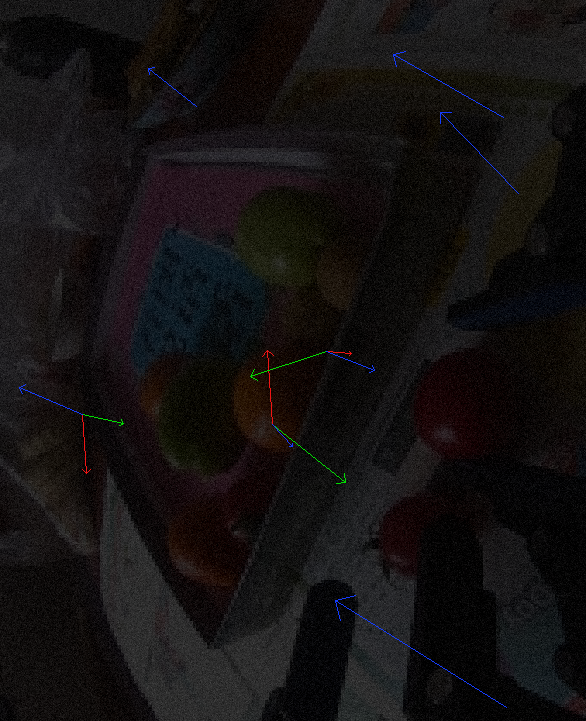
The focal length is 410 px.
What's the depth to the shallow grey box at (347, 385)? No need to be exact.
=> 13 centimeters
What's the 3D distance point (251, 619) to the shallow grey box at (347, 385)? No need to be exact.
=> 12 centimeters
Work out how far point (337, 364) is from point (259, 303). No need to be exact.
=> 9 centimeters
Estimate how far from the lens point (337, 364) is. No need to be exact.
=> 12 centimeters
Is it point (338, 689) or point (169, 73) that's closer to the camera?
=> point (338, 689)
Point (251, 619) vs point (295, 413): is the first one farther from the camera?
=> yes
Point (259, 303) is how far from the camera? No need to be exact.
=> 20 centimeters
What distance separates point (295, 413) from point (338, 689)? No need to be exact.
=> 9 centimeters
